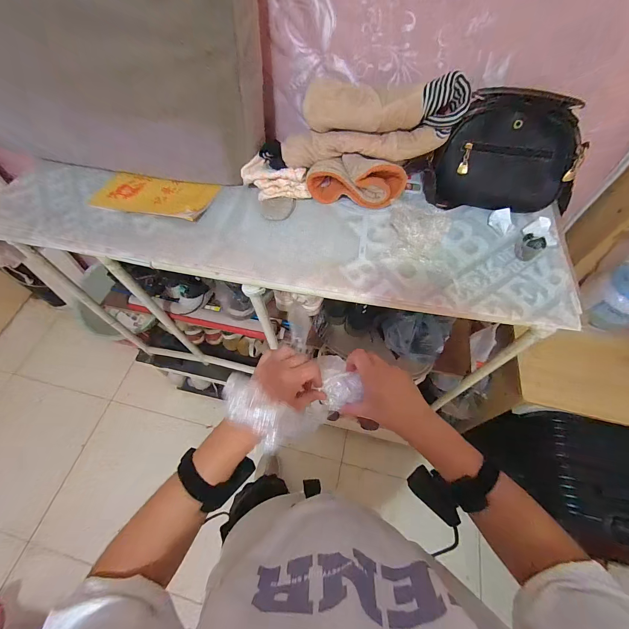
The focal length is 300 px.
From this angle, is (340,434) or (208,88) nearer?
(208,88)

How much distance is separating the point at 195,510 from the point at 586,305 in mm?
1102

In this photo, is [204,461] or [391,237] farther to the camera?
[391,237]

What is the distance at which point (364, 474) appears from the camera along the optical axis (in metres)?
1.323

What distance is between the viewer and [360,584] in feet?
0.893

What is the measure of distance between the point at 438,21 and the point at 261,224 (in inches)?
18.24

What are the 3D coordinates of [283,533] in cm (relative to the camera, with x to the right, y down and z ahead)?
(-3.8, 26.2, 35.6)

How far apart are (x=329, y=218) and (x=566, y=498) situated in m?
0.924

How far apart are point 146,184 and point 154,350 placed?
744mm

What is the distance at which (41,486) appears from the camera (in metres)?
1.399

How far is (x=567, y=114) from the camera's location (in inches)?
19.46

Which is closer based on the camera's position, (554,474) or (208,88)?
(208,88)

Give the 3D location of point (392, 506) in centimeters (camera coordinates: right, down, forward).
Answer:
(31.1, 76.9, 119.5)

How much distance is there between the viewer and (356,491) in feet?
4.316

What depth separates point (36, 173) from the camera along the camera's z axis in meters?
0.647

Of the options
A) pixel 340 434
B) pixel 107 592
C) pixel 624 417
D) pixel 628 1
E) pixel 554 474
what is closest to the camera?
pixel 107 592

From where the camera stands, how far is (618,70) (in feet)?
1.695

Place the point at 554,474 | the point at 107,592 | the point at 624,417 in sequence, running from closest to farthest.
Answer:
the point at 107,592
the point at 554,474
the point at 624,417

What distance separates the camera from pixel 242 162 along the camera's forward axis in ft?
2.017

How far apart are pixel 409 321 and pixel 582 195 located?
46.1 cm

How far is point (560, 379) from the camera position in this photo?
1083 mm

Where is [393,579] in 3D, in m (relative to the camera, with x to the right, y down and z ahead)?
(0.077, 0.259, 0.291)

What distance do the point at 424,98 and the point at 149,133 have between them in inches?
20.66
